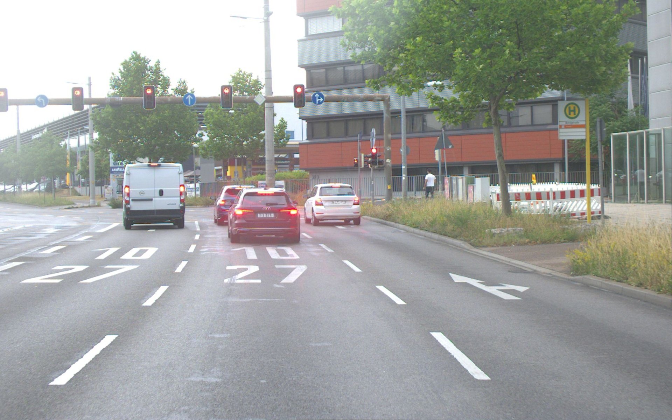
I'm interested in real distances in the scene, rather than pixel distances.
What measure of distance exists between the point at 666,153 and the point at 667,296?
126ft

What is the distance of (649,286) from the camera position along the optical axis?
55.0ft

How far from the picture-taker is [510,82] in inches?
1130

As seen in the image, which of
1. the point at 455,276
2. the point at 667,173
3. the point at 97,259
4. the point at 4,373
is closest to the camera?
the point at 4,373

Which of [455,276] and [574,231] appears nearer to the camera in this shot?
[455,276]

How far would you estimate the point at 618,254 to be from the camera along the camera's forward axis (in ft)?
65.0

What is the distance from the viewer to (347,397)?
339 inches

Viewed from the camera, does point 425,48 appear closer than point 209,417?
No

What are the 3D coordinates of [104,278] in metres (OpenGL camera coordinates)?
(-3.67, -1.15, -19.19)

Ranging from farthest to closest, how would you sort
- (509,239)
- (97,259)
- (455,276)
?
(509,239)
(97,259)
(455,276)

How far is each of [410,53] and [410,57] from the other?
71.8 inches

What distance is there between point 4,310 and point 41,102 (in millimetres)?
40083

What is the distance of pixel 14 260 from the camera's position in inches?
928

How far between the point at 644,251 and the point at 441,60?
10.8 metres

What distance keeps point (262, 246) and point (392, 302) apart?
41.9ft

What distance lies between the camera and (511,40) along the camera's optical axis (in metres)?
29.5

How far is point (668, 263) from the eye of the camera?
55.8 ft

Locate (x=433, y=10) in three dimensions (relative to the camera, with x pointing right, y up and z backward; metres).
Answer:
(2.45, 4.78, -29.55)

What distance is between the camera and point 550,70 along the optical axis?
2913cm

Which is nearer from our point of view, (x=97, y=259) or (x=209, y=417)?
(x=209, y=417)

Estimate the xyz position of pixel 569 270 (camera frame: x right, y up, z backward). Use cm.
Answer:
(418, -114, -2126)

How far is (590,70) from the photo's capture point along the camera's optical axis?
98.2ft

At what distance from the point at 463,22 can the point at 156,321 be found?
1932 centimetres
